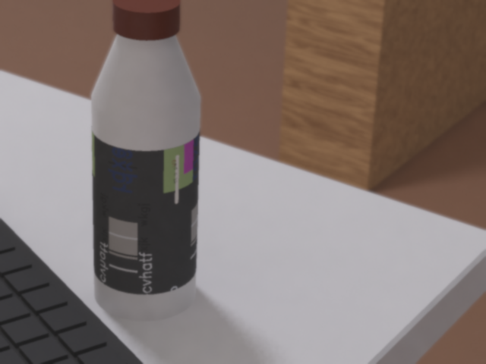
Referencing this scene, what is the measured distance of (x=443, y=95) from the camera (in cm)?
243.9

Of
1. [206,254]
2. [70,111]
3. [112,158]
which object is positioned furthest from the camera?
[70,111]

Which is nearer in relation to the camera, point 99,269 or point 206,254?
point 99,269

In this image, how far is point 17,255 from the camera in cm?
66.9

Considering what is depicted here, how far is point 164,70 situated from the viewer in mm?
603

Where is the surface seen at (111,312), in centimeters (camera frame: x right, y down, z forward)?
(-6.3, 6.2, 65.6)

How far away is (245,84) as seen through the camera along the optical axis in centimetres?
265.8

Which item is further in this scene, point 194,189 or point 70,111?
point 70,111

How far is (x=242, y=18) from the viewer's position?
2.97 metres

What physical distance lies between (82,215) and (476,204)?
5.223 feet

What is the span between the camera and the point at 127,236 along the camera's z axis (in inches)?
24.88

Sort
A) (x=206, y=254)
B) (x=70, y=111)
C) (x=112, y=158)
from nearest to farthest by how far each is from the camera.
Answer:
(x=112, y=158) < (x=206, y=254) < (x=70, y=111)

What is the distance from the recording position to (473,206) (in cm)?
225.4

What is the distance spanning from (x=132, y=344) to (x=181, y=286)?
38 millimetres

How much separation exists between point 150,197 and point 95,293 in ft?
0.23

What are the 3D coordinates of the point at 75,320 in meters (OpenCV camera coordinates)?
(-0.076, 0.063, 0.621)

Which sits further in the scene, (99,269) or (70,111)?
(70,111)

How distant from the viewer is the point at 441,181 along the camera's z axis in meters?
2.33

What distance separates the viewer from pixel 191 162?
0.63 meters

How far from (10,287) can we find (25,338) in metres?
0.05

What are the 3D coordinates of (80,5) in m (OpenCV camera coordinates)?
(-0.357, -0.387, 3.002)

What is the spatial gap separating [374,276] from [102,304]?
5.53 inches
